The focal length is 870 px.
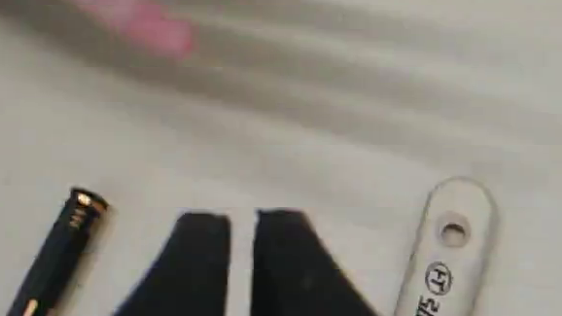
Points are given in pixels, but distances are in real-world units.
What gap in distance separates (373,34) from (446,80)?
1.65 inches

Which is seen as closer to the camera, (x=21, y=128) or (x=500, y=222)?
(x=500, y=222)

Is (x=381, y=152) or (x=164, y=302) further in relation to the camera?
(x=381, y=152)

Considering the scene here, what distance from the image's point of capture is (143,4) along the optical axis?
0.993 ft

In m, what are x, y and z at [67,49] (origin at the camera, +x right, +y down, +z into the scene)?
(-0.111, -0.057, 0.445)

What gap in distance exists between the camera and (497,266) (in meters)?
0.350

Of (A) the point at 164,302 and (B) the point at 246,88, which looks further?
(B) the point at 246,88

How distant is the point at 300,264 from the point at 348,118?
0.294 metres

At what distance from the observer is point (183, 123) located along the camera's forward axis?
0.409 meters

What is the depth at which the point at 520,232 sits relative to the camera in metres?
0.353

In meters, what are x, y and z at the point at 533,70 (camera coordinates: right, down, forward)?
(0.108, -0.038, 0.382)

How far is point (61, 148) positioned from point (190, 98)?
2.65 inches

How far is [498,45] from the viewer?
0.391 m

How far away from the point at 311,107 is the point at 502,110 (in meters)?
0.082

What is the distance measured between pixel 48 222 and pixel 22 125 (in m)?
0.058

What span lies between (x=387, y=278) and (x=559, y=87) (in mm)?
110

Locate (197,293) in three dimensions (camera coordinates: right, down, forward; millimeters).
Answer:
(-9, 14, 92)

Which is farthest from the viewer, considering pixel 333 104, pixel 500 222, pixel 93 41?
pixel 93 41

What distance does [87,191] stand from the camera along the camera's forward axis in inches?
15.82

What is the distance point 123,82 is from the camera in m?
0.428

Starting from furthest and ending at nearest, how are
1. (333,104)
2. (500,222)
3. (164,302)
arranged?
1. (333,104)
2. (500,222)
3. (164,302)

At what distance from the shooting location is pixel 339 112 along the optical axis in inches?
15.49

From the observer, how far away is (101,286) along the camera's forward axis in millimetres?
381
